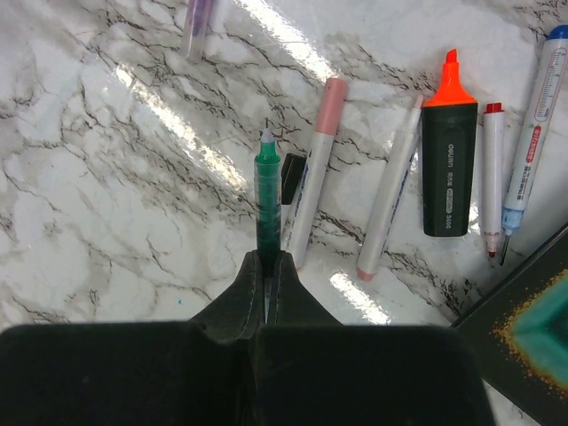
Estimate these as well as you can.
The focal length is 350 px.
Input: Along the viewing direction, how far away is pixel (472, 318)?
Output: 19.6 centimeters
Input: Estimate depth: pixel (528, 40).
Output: 17.9 centimeters
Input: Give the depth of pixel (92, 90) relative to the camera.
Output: 23.3 centimeters
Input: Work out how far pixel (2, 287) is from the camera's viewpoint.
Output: 29.0 centimeters
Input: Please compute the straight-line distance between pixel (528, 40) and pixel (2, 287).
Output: 41.1 centimeters
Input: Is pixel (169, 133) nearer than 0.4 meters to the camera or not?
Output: yes
